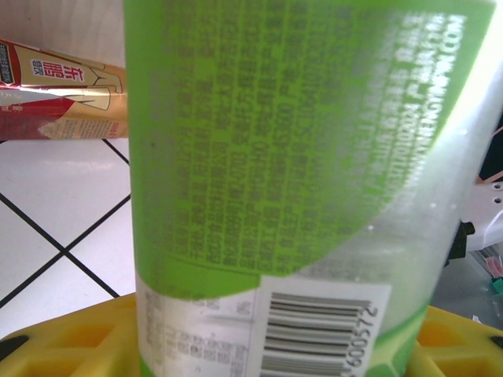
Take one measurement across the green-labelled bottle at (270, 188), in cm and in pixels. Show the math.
True size ≈ 5.3 cm
Edge pixels: (132, 188), (469, 188)
Size in pixels = 469 − 132 = 337 px
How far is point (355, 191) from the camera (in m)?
0.044
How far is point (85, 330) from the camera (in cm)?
7.1
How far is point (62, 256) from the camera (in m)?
0.238
